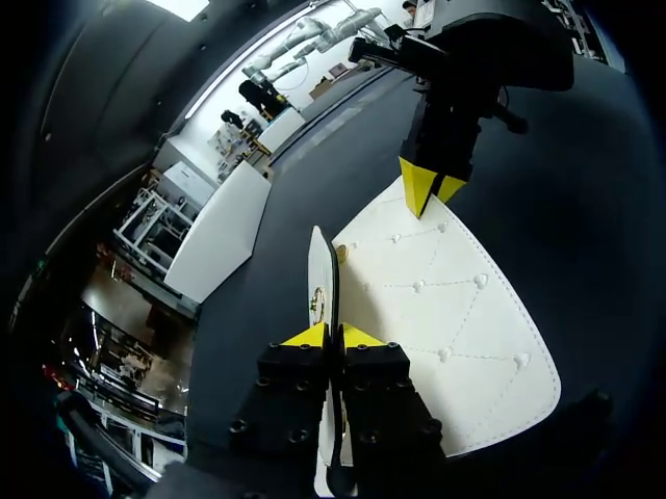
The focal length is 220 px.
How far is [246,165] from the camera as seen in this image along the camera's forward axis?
0.708 m

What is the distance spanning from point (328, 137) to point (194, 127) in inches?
224.06

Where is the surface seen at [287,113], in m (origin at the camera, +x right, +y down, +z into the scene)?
(-0.319, -0.957, 1.340)

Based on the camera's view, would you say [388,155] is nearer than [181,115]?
Yes

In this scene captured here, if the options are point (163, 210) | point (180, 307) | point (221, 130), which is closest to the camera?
point (180, 307)

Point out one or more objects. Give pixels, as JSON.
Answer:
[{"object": "small metal clasp", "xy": [317, 304]}]

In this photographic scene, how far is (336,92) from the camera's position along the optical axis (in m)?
1.522

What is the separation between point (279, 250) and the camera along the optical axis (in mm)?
415

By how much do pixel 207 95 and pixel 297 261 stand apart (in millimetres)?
5928

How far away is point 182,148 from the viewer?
4.171 meters

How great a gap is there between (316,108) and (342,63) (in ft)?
12.138

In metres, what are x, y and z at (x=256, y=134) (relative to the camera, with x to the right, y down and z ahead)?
(-1.846, -2.758, 4.626)

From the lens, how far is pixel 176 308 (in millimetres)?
2604

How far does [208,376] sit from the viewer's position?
334 millimetres

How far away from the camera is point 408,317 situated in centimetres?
12.2

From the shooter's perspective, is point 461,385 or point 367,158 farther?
point 367,158

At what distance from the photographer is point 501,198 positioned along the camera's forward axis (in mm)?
166

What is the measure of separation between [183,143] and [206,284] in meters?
5.805
